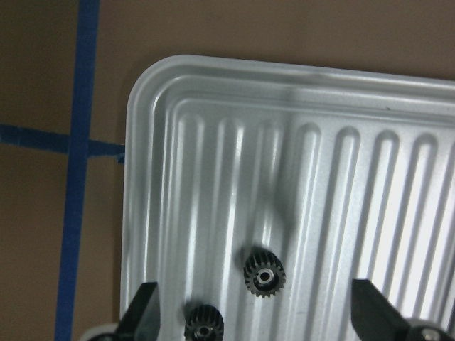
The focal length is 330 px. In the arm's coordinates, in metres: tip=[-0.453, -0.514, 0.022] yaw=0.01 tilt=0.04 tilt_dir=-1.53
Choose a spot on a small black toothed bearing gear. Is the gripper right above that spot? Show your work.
Small black toothed bearing gear: at (264, 275)
Where the gripper would land: (252, 281)
Gap right in the picture ≈ 0.006 m
Gap up in the picture ≈ 0.001 m
Picture right, in the arm's axes = (cos(yaw), sin(yaw)) = (cos(0.01), sin(0.01)) = (1.000, 0.010)
Picture up, in the arm's axes = (-sin(yaw), cos(yaw)) = (-0.010, 1.000)
Move = gap right × picture right + gap up × picture up = 0.006 × (1.000, 0.010) + 0.001 × (-0.010, 1.000) = (0.006, 0.001) m
Target = tip + move = (-0.453, -0.514) + (0.006, 0.001) = (-0.447, -0.513) m
Distance to move = √(0.006² + 0.001²) = 0.006 m
Lined up (within 0.02 m)? 0.006 < 0.02, so yes
